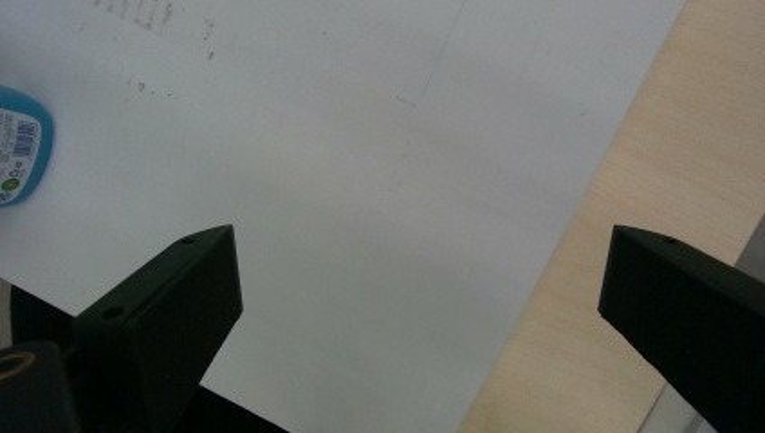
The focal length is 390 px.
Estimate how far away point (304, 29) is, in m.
0.332
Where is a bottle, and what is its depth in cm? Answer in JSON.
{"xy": [22, 143], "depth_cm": 33.2}
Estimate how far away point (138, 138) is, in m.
0.353
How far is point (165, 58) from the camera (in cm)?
34.6
